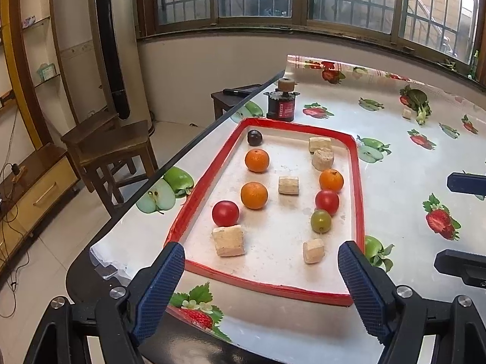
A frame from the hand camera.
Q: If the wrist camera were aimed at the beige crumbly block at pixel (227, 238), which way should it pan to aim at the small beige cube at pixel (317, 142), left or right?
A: Right
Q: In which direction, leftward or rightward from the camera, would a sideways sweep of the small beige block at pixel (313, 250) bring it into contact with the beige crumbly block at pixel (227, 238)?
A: Leftward
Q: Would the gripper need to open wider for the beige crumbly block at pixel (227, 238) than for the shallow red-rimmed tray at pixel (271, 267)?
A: No
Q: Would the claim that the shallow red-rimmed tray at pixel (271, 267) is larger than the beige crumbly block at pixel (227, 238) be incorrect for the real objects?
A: No
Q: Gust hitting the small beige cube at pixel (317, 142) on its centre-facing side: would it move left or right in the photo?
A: Right
